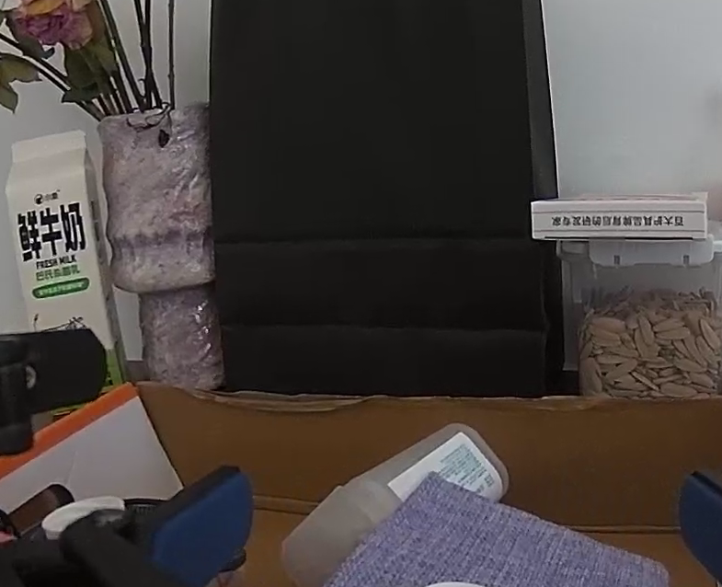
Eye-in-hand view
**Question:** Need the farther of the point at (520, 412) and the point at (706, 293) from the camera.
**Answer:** The point at (706, 293).

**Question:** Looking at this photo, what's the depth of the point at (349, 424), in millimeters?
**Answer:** 329 mm.

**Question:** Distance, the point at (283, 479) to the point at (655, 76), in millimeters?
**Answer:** 397 mm.

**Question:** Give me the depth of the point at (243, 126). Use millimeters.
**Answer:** 503 mm.

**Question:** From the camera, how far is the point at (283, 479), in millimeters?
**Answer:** 354 mm.

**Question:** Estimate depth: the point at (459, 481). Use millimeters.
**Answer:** 263 mm.

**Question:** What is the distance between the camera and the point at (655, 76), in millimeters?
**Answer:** 477 mm.

